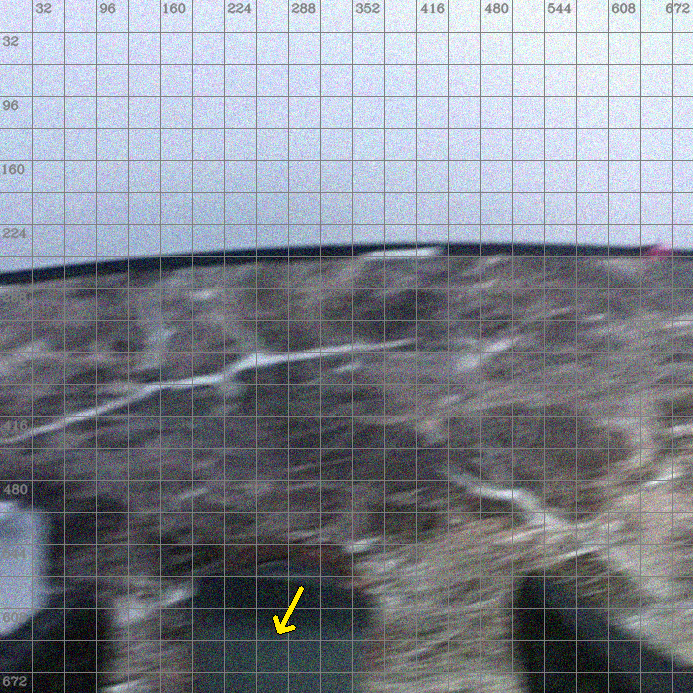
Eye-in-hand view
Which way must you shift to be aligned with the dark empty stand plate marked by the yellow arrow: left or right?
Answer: left
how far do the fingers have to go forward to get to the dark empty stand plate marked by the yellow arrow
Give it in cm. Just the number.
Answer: 4
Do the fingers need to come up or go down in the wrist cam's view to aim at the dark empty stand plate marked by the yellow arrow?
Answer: down
